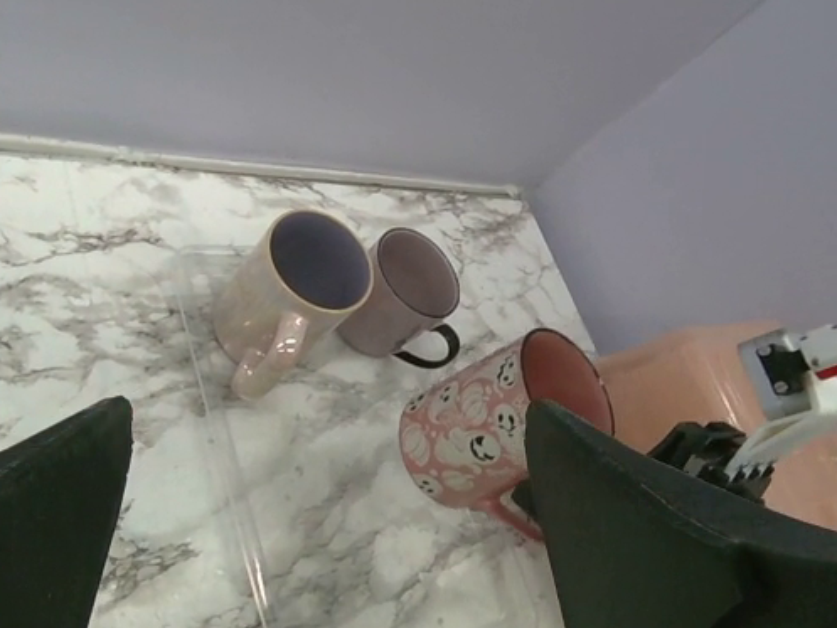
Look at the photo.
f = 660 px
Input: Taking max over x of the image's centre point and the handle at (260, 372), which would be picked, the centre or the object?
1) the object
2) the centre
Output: 2
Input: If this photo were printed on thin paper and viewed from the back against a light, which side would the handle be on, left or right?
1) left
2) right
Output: 2
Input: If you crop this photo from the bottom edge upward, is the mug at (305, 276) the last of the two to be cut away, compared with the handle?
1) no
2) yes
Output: 2
